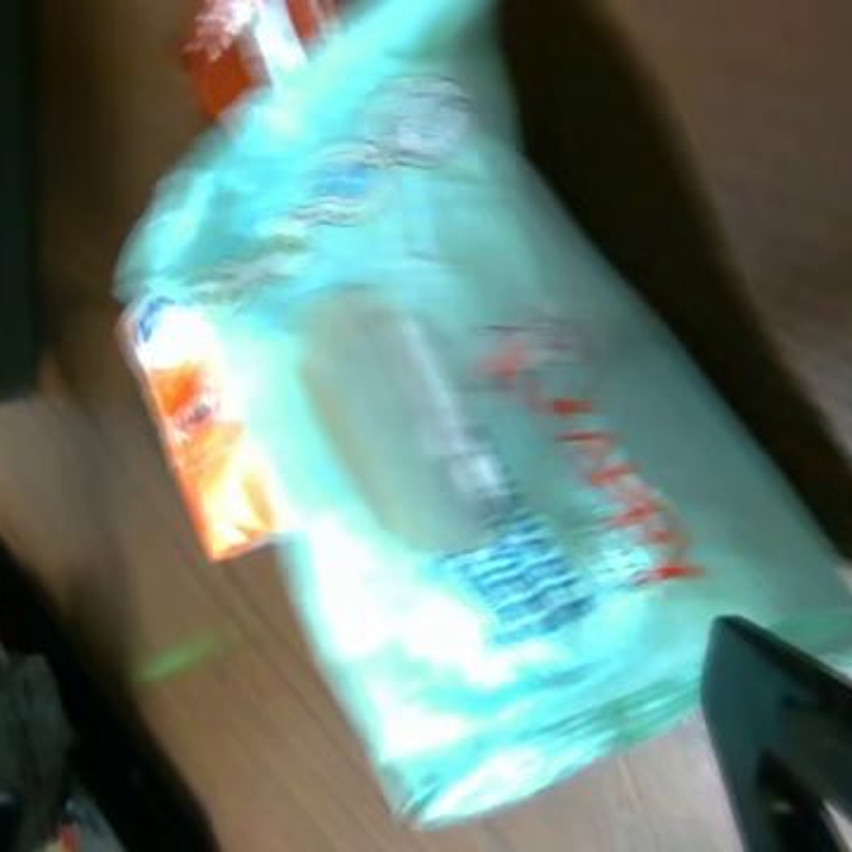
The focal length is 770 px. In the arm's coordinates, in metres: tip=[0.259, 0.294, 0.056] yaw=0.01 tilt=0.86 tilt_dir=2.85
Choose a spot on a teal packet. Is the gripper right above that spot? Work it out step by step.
Teal packet: pixel (483, 450)
Going straight down, the gripper lands at: (459, 653)
Gap right in the image ≈ -0.004 m
Gap up in the image ≈ 0.027 m
Image right, in the arm's axes = (cos(yaw), sin(yaw)) = (cos(0.01), sin(0.01)) = (1.000, 0.010)
Image up, in the arm's axes = (-sin(yaw), cos(yaw)) = (-0.010, 1.000)
Move = gap right * image right + gap up * image up = -0.004 * (1.000, 0.010) + 0.027 * (-0.010, 1.000) = (-0.004, 0.027) m
Target = tip + move = (0.259, 0.294) + (-0.004, 0.027) = (0.255, 0.321) m
Length of the move = sqrt((-0.004)^2 + 0.027^2) = 0.027 m
Lined up (within 0.02 m)? 0.027 >= 0.02, so no
